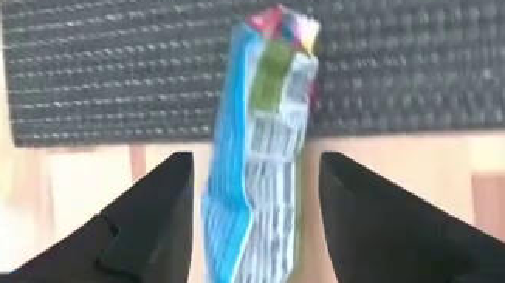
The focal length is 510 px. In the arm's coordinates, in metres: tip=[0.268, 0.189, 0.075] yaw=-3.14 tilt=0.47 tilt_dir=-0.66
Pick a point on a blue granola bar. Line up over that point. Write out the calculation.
Blue granola bar: at (257, 175)
Spot straight below the gripper: (326, 118)
Offset right in the picture ~ -0.017 m
Offset up in the picture ~ -0.016 m
Picture right, in the arm's axes = (cos(yaw), sin(yaw)) = (cos(-3.14), sin(-3.14)) = (-1.000, -0.002)
Picture up, in the arm's axes = (-sin(yaw), cos(yaw)) = (0.002, -1.000)
Move = offset right * picture right + offset up * picture up = -0.017 * (-1.000, -0.002) + (-0.016) * (0.002, -1.000) = (0.017, 0.016) m
Goal = tip + move = (0.268, 0.189) + (0.017, 0.016) = (0.285, 0.205) m
Length of the move = sqrt(0.017**2 + 0.016**2) = 0.023 m
Already lined up (within 0.02 m)? 0.023 >= 0.02, so no
